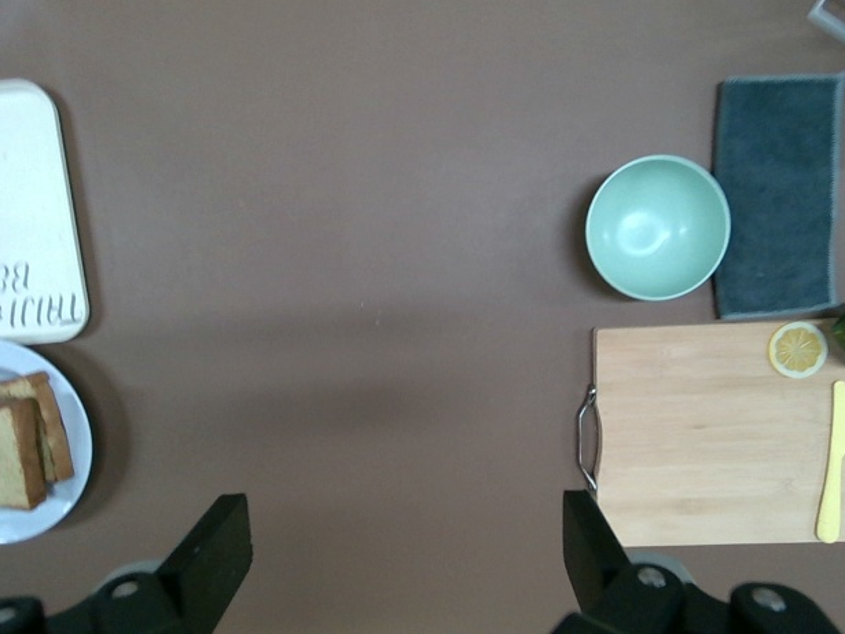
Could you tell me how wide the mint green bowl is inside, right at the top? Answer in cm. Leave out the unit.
12.4
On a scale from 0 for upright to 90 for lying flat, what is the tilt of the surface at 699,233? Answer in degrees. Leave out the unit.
42
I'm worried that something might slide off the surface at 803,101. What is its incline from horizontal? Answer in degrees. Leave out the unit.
0
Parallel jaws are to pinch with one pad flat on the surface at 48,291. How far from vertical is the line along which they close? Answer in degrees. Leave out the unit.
1
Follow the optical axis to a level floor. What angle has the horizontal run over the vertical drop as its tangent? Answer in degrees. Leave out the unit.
7
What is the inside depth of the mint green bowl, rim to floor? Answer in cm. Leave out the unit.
3.8
